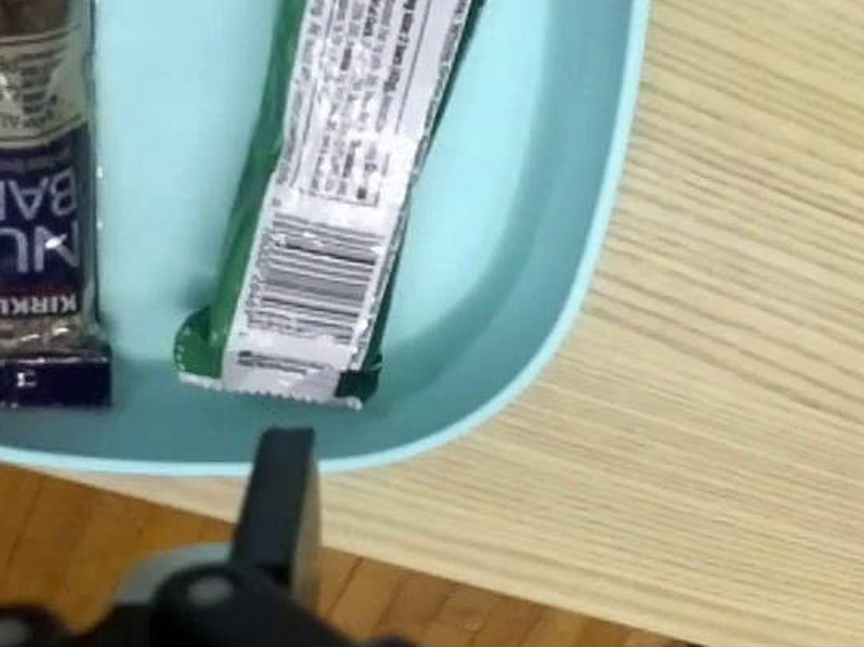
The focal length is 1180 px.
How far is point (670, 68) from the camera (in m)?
0.278
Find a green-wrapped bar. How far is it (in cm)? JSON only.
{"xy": [346, 140], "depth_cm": 26.5}
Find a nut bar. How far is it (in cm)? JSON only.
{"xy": [10, 76], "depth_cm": 24.2}
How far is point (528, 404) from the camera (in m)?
0.327
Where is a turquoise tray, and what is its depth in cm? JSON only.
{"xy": [189, 10], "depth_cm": 26.1}
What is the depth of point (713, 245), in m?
0.305
